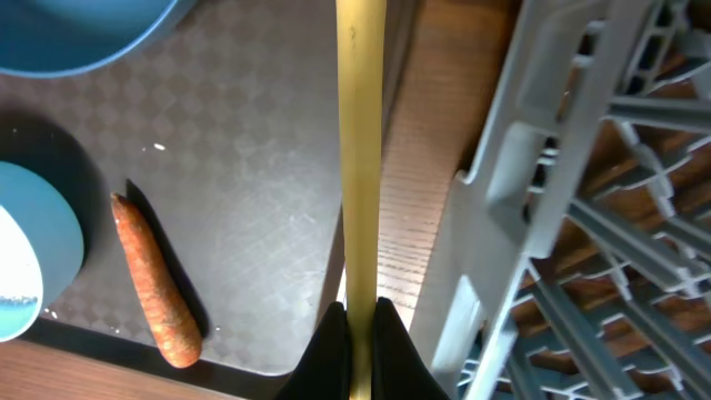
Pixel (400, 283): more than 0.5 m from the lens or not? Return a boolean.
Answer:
False
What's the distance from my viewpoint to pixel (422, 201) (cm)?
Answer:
The camera is 21.7 cm from pixel (422, 201).
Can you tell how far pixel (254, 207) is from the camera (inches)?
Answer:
Maybe 9.0 in.
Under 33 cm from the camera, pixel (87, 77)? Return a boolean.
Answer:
True
